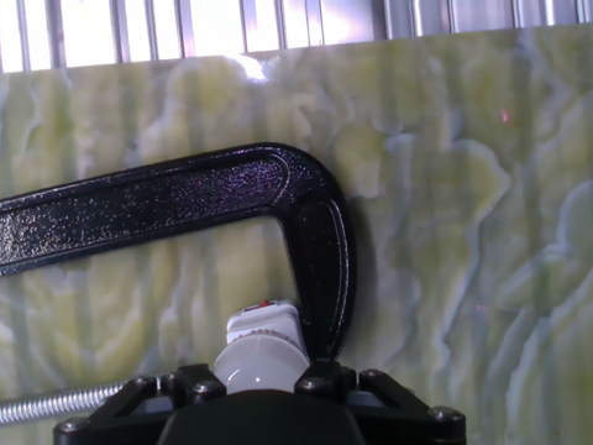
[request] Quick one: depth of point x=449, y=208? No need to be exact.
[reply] 34 centimeters
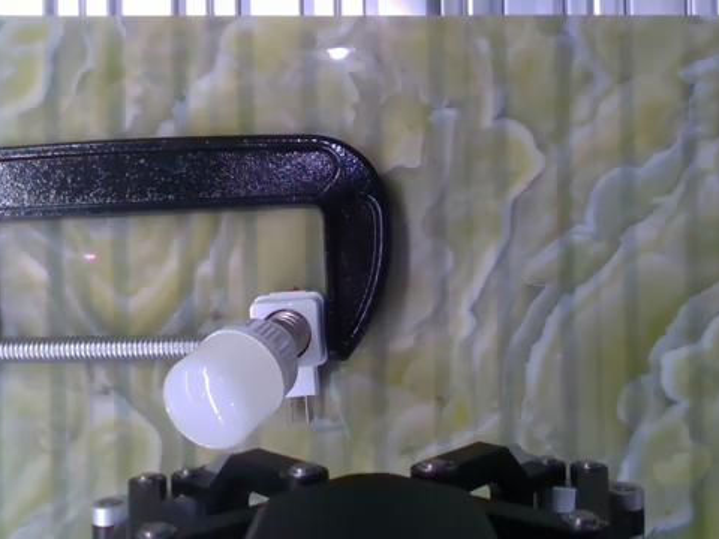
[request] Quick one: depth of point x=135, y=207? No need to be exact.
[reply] 41 centimeters
